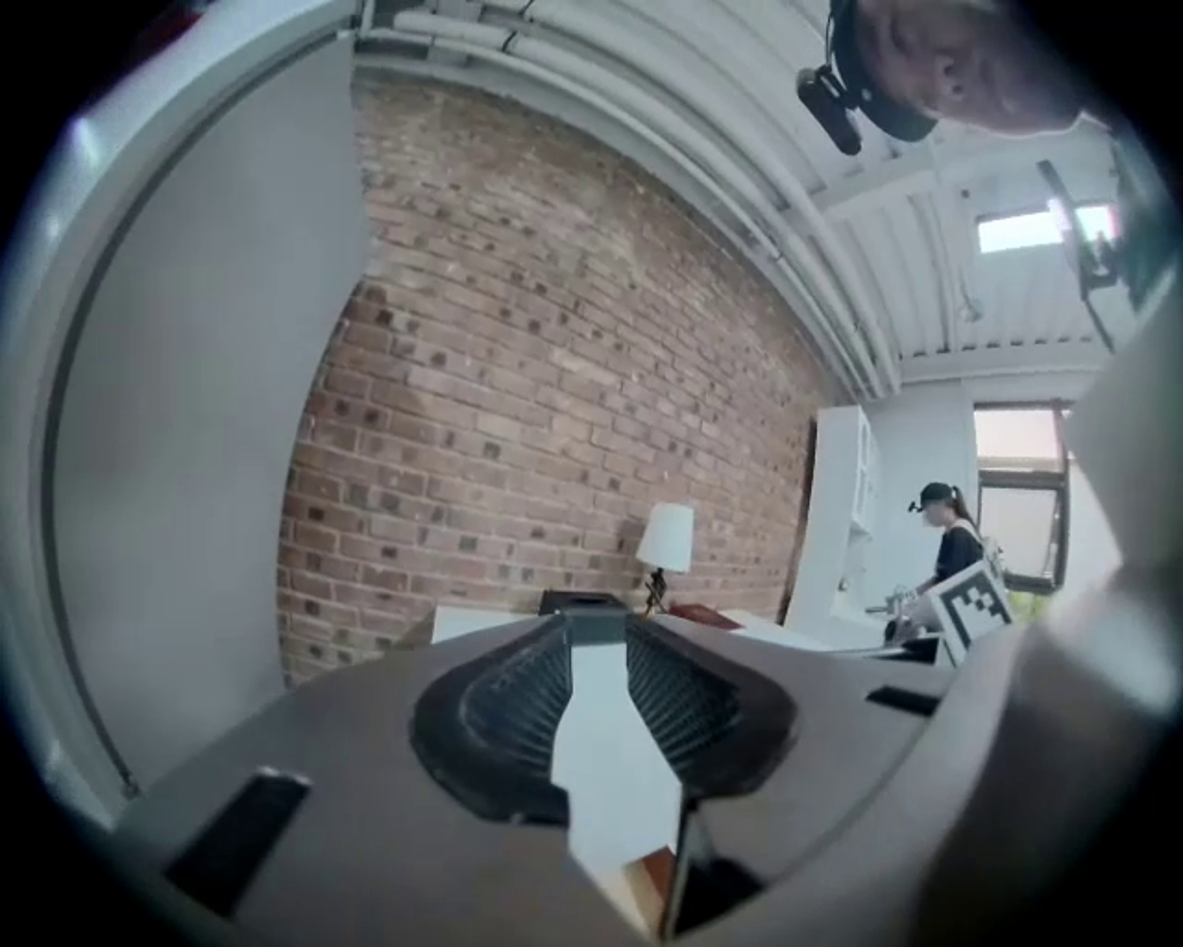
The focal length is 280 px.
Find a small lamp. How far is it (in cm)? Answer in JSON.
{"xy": [668, 544], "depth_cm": 72.5}
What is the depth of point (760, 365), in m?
1.22
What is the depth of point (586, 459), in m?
0.78
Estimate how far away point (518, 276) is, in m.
0.66
